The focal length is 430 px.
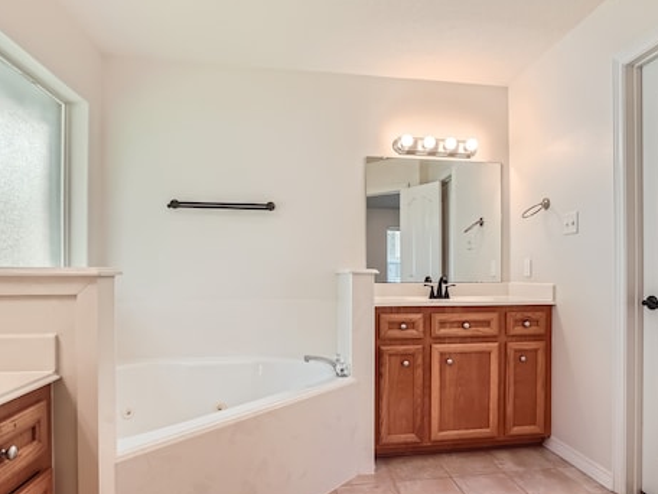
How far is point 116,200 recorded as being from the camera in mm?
2742

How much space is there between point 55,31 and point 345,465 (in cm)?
252

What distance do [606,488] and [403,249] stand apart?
1706mm

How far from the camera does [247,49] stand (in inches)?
104

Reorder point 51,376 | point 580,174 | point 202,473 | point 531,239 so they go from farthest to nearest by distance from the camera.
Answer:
point 531,239
point 580,174
point 202,473
point 51,376

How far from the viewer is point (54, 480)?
1152 millimetres

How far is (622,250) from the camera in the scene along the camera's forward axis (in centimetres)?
185

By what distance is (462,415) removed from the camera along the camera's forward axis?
2.33 metres

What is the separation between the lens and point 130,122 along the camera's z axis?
277 centimetres

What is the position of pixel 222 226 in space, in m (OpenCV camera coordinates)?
(-0.66, -0.13, 2.80)

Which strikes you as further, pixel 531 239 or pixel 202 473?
pixel 531 239

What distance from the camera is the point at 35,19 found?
2072mm

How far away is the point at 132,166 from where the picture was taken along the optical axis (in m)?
2.76

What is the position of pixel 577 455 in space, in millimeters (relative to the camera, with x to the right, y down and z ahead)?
(1319, 1104, 2127)

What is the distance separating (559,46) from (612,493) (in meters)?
2.34

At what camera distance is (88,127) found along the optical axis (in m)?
2.60

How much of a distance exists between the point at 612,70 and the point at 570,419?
179 cm

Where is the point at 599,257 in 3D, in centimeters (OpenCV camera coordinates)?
(132, 5, 200)

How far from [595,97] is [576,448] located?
182 cm

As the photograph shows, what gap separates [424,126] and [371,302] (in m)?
1.40

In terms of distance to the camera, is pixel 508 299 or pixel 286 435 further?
pixel 508 299

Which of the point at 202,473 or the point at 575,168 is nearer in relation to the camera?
the point at 202,473

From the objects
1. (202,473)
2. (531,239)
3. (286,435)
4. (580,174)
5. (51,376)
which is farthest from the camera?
(531,239)
